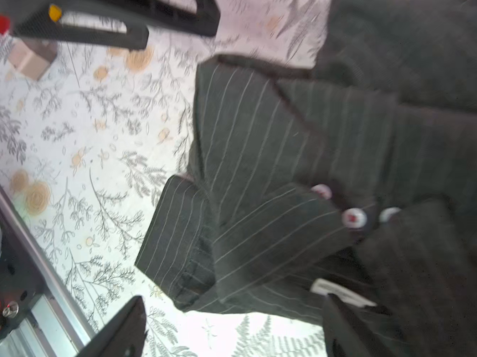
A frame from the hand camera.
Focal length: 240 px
Q: In the camera view, is neither 'the gripper is right of the small pale button at pixel [353, 218]' nor 'the small pale button at pixel [353, 218] is left of the gripper' false?
A: No.
Q: Moving the cloth at pixel [470, 265] away from the photo's centre by pulling: which side is the puller on, left or right?
A: Right.
